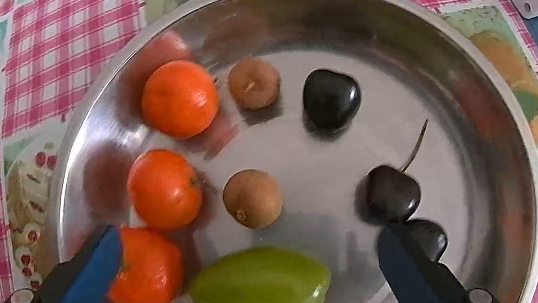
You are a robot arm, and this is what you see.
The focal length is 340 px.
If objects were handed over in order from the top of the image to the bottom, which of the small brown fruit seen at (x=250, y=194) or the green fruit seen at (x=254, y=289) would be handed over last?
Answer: the green fruit
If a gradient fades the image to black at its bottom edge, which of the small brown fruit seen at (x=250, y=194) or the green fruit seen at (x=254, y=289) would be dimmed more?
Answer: the green fruit
